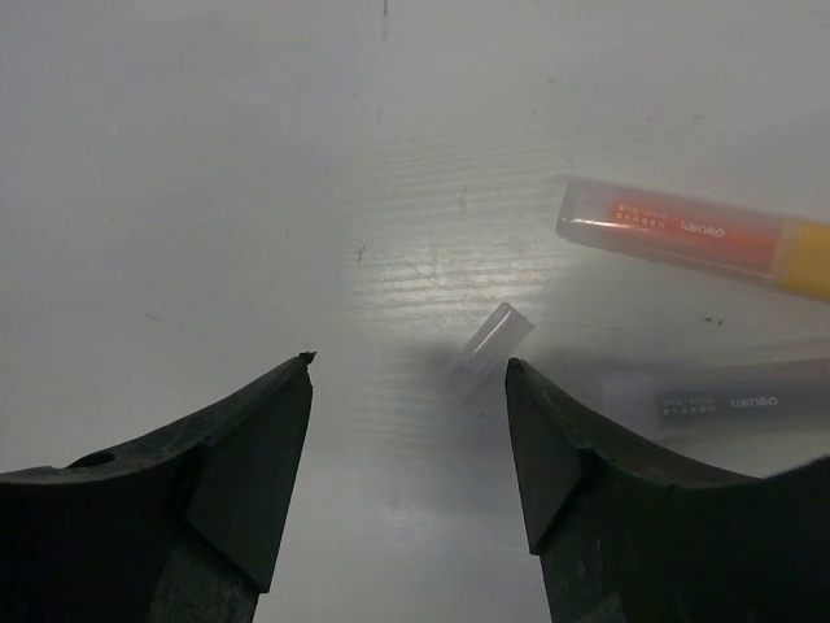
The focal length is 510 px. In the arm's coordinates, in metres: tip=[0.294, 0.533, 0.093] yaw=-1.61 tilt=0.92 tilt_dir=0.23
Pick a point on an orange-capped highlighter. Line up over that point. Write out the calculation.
Orange-capped highlighter: at (780, 252)
Going straight down, the gripper lands at: (465, 355)
Offset right in the image ≈ 0.111 m
Offset up in the image ≈ 0.039 m
Image right, in the arm's axes = (cos(yaw), sin(yaw)) = (cos(-1.61), sin(-1.61)) = (-0.039, -0.999)
Image up, in the arm's axes = (-sin(yaw), cos(yaw)) = (0.999, -0.039)
Move = offset right × image right + offset up × image up = 0.111 × (-0.039, -0.999) + 0.039 × (0.999, -0.039) = (0.035, -0.112) m
New position = tip + move = (0.294, 0.533) + (0.035, -0.112) = (0.329, 0.421) m
Length of the move = √(0.035² + (-0.112)²) = 0.117 m
Already lined up (within 0.02 m)? 0.117 ≥ 0.02, so no
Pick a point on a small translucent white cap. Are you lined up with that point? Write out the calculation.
Small translucent white cap: at (483, 357)
Going straight down, the gripper lands at: (465, 355)
Offset right in the image ≈ 0.007 m
Offset up in the image ≈ -0.001 m
Image right, in the arm's axes = (cos(yaw), sin(yaw)) = (cos(-1.61), sin(-1.61)) = (-0.039, -0.999)
Image up, in the arm's axes = (-sin(yaw), cos(yaw)) = (0.999, -0.039)
Move = offset right × image right + offset up × image up = 0.007 × (-0.039, -0.999) + (-0.001) × (0.999, -0.039) = (-0.001, -0.007) m
New position = tip + move = (0.294, 0.533) + (-0.001, -0.007) = (0.293, 0.526) m
Length of the move = √((-0.001)² + (-0.007)²) = 0.007 m
Lined up (within 0.02 m)? 0.007 < 0.02, so yes
